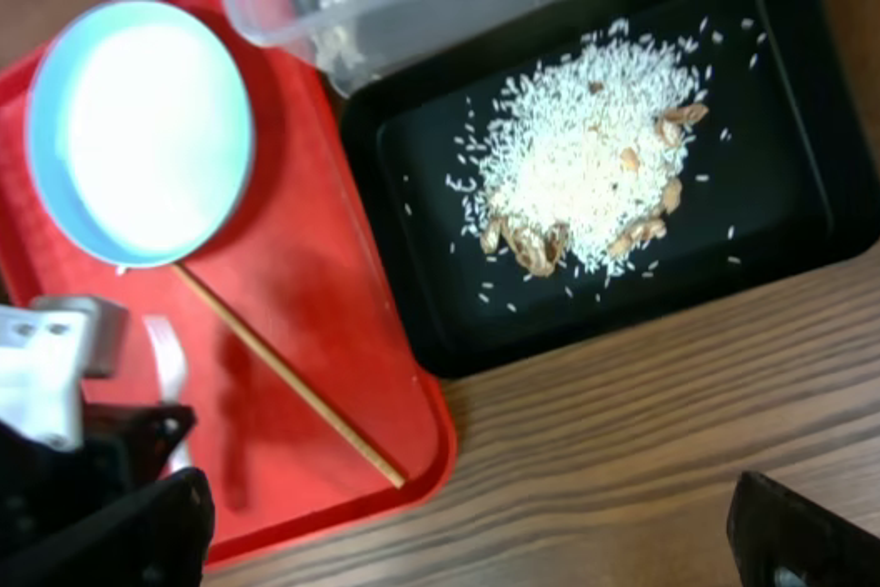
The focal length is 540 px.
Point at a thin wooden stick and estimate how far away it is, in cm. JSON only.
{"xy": [239, 327], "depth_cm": 39.5}
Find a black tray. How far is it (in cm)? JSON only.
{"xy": [795, 189], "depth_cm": 31.5}
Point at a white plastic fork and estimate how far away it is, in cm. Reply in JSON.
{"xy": [169, 352], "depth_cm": 40.4}
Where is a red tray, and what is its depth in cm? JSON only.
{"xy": [292, 267], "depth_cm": 38.4}
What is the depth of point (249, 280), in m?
0.392
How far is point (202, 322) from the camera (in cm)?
40.3
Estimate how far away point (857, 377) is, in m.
0.319
